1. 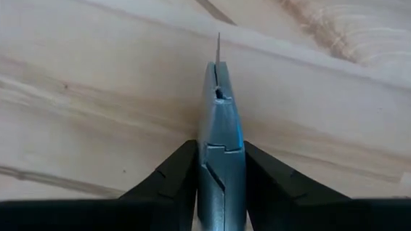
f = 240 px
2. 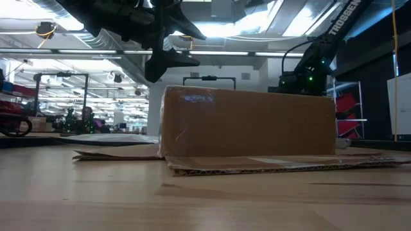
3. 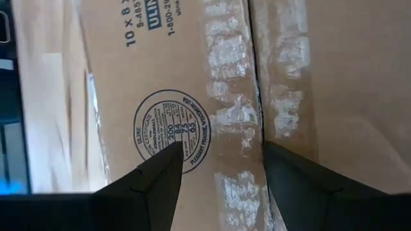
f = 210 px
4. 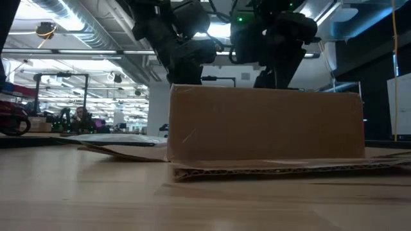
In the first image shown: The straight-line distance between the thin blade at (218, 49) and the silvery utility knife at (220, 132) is four centimetres.
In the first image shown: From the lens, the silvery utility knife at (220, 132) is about eight centimetres away.
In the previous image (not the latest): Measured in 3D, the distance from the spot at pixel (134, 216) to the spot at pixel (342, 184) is six centimetres.
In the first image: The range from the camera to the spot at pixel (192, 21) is nine centimetres.
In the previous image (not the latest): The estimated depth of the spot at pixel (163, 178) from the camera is seven centimetres.
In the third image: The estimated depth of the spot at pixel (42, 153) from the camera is thirty-one centimetres.
